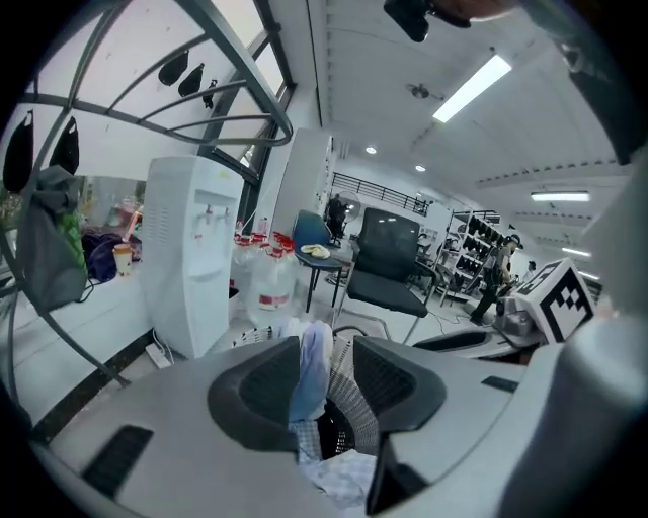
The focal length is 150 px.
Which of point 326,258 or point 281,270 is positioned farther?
point 326,258

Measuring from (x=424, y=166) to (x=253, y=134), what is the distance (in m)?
3.375

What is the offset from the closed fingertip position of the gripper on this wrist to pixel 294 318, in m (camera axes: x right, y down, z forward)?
(-0.106, 0.121, 0.331)

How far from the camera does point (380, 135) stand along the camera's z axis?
2510 mm

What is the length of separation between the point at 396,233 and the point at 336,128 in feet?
9.426

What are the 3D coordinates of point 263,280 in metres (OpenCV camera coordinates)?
(-0.353, 0.113, 0.819)

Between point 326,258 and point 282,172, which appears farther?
point 282,172

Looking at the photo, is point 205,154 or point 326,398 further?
point 205,154

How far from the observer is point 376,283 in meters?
1.003

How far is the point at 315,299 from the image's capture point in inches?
58.52

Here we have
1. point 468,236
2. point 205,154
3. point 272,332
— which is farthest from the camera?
point 468,236

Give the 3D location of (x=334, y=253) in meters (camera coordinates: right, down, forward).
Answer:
(0.162, -0.149, 3.146)

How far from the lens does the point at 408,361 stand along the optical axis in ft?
0.212

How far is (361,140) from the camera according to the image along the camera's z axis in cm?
262.0

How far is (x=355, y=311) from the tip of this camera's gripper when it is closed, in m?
1.481

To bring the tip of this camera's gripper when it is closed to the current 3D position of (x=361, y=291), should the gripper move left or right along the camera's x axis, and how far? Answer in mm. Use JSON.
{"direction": "right", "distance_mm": 182}

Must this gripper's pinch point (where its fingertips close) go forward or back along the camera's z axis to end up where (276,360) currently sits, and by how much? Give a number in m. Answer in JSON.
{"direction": "back", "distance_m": 0.023}

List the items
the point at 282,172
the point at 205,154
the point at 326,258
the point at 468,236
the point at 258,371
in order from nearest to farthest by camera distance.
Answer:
the point at 258,371 → the point at 205,154 → the point at 326,258 → the point at 282,172 → the point at 468,236

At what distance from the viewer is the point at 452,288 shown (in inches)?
101.10

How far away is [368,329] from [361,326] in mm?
57

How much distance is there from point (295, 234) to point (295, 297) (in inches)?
23.50

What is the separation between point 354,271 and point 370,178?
6.402 m

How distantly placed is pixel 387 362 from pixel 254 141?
0.567m

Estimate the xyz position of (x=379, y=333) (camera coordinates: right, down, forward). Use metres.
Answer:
(0.445, 0.621, 1.197)

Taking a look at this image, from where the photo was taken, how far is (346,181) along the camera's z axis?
657.1 cm

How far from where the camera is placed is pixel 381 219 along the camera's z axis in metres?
1.183

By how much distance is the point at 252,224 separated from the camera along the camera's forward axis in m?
1.735
